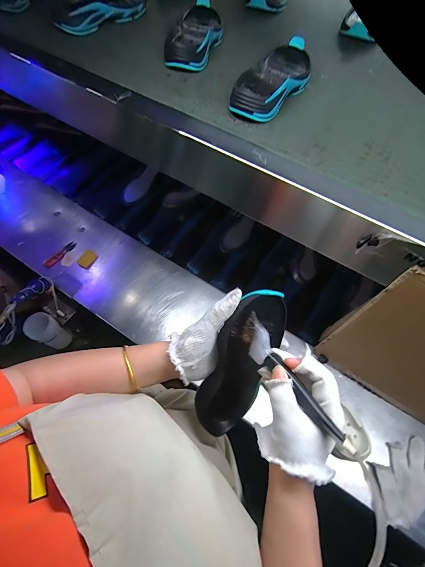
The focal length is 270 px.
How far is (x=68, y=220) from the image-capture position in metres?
0.855

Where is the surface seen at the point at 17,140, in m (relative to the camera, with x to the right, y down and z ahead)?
(-0.752, -0.550, 1.043)

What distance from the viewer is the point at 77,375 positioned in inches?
12.91

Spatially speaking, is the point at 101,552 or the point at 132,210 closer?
the point at 101,552

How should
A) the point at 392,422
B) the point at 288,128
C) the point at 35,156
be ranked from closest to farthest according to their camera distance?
the point at 288,128 → the point at 392,422 → the point at 35,156

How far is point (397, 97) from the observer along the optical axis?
460 mm

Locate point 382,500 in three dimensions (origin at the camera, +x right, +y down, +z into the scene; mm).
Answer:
(339, 431, 540)

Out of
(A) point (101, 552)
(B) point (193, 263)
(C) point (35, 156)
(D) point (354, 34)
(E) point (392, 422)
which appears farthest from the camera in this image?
(C) point (35, 156)

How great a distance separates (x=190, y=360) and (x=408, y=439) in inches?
23.26

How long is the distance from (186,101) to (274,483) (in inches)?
20.79

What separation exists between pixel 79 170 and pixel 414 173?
105.2 cm

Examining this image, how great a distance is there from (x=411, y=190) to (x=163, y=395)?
46.7 centimetres

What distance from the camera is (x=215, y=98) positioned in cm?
44.1

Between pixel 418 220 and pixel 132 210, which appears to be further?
pixel 132 210

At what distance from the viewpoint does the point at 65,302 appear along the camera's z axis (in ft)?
2.493

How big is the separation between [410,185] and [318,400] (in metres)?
0.306

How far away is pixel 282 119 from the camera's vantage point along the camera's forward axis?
418 millimetres

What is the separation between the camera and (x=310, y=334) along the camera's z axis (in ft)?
2.467

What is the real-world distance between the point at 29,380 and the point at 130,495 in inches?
7.87

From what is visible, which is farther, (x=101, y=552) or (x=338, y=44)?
(x=338, y=44)

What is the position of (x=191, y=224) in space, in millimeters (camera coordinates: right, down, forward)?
(-70, -195, 891)

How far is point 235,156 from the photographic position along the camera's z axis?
365mm

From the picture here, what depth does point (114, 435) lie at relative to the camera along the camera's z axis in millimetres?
219
